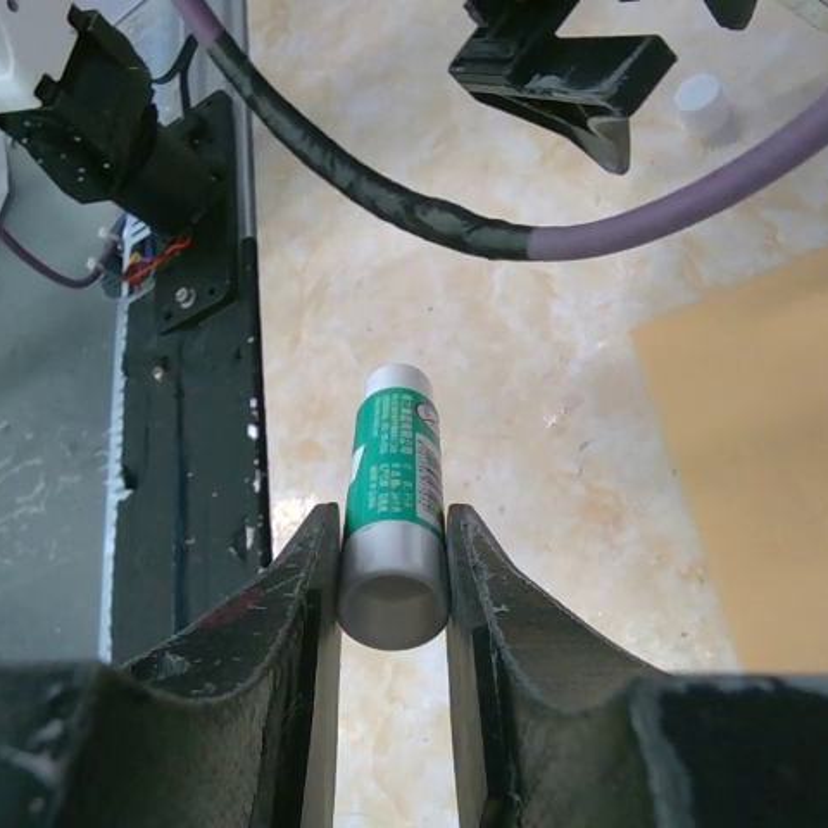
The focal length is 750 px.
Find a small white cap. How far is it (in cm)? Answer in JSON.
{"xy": [706, 112], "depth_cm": 32.7}
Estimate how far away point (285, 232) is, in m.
0.482
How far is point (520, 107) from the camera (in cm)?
28.2
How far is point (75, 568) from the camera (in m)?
0.474
